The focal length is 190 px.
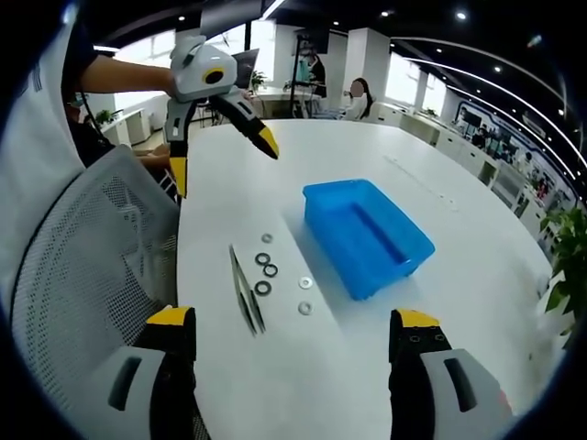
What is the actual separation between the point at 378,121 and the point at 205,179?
405.1 cm

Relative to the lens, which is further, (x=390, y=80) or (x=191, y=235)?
(x=390, y=80)

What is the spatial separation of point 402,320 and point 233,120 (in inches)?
11.55

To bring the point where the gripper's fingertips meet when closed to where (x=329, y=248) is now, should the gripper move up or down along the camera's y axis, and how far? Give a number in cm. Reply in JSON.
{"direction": "up", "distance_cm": 3.1}

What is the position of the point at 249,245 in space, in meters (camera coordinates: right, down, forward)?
(-0.061, 0.028, 0.255)

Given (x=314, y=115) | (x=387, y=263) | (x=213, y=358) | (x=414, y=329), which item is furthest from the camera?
(x=314, y=115)

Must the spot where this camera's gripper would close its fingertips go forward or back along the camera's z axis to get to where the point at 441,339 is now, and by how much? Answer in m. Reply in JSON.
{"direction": "back", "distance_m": 0.065}

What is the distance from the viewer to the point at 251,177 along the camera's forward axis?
386mm

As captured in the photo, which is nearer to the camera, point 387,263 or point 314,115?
point 387,263

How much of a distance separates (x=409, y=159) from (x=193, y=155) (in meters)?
0.705

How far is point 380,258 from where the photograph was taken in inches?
9.83

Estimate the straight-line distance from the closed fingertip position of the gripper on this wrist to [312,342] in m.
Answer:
0.071

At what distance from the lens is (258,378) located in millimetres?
135

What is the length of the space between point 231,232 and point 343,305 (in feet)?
0.591

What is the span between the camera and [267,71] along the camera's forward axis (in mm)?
3031

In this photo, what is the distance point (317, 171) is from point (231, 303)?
0.331 metres

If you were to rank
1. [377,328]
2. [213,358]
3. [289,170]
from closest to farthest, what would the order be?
[213,358] → [377,328] → [289,170]

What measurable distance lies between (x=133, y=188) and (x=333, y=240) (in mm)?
302

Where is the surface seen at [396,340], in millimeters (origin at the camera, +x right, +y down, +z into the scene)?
(51, 59, 76)

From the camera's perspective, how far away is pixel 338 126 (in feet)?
2.522

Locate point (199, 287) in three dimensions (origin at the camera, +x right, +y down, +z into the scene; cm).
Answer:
(-11.3, 7.4, 20.0)

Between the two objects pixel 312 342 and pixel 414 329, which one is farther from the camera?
pixel 312 342

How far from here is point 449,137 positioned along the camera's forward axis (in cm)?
179.6

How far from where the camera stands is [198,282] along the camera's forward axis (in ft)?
0.668

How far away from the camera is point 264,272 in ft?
0.738

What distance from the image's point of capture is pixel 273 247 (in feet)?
0.837

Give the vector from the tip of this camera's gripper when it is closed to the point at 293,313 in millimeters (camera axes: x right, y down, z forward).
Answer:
(-6, 32, 65)
